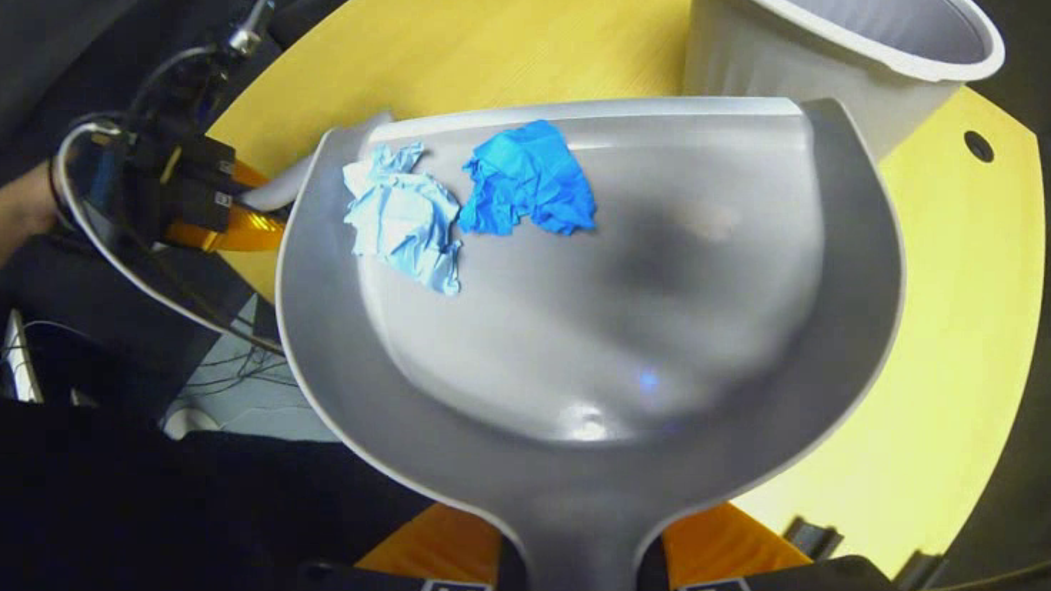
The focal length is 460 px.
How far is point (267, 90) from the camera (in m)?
0.36
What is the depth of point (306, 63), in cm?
35.6
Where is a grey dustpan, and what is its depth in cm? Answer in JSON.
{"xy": [629, 316], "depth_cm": 15.5}
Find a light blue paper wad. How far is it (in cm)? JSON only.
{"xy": [403, 223], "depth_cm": 16.4}
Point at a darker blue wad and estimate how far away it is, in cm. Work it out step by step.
Position in the image: (529, 180)
Endpoints: (470, 178), (587, 178)
Size in the image = 587 − 470 = 117 px
Physical size ≈ 4.4 cm
Distance from the camera = focal length × physical size ÷ size in the image = 460 × 4.4 ÷ 117 = 17.3 cm
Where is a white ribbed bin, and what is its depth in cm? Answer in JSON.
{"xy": [828, 30], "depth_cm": 12.9}
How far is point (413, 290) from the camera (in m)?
0.16
